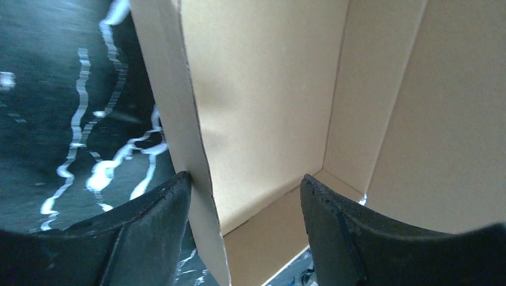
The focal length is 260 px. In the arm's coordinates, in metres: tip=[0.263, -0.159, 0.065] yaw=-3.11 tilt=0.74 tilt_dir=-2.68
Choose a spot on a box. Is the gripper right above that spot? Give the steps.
Box: pixel (339, 89)
Going straight down, the gripper lands at: (201, 141)
Offset right in the image ≈ 0.145 m
Offset up in the image ≈ 0.005 m
Image right, in the arm's axes = (cos(yaw), sin(yaw)) = (cos(-3.11), sin(-3.11)) = (-1.000, -0.032)
Image up, in the arm's axes = (-sin(yaw), cos(yaw)) = (0.032, -1.000)
Move = offset right × image right + offset up × image up = 0.145 × (-1.000, -0.032) + 0.005 × (0.032, -1.000) = (-0.145, -0.010) m
Goal = tip + move = (0.263, -0.159) + (-0.145, -0.010) = (0.118, -0.169) m
Length of the move = √((-0.145)² + (-0.010)²) = 0.145 m
Lined up (within 0.02 m)? 0.145 ≥ 0.02, so no
